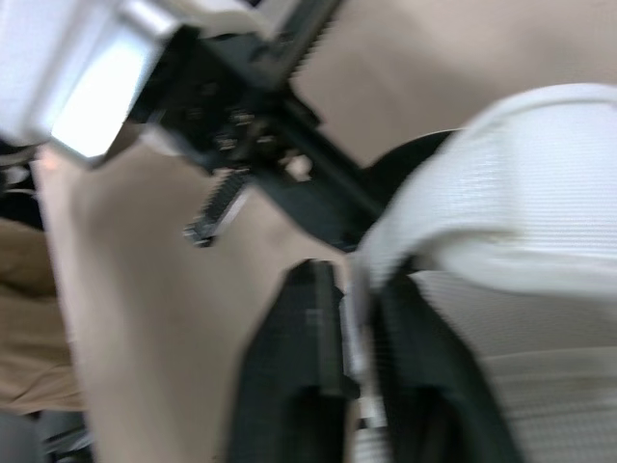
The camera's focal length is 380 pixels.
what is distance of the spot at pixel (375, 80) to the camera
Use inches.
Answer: Around 7.9 inches
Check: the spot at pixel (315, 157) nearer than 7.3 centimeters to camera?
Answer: No
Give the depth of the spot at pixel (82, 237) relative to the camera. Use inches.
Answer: Around 11.2 inches
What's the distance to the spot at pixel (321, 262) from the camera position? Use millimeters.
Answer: Around 81 millimeters
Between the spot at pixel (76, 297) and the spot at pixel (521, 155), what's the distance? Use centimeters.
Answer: Around 29.6 centimeters
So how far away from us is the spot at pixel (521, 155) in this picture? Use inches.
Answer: Around 2.5 inches
